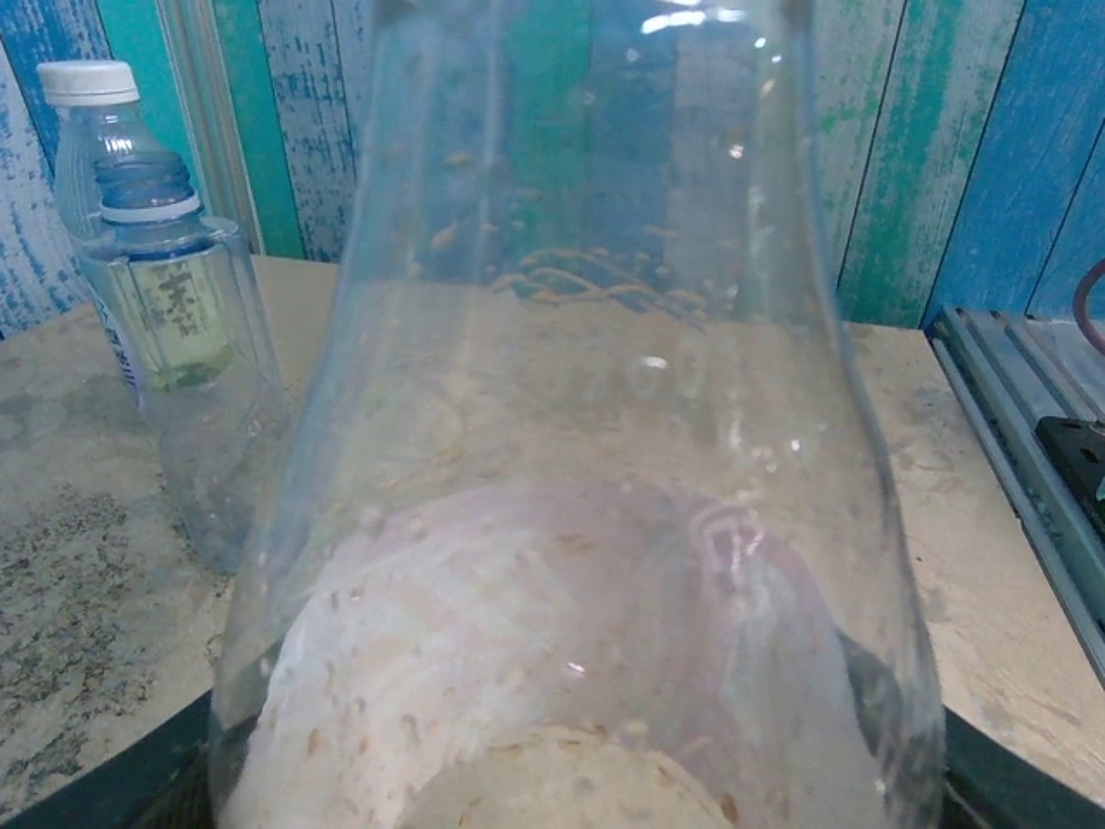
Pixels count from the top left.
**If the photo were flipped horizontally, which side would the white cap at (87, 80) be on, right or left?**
right

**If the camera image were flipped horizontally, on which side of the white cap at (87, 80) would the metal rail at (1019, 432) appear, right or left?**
left

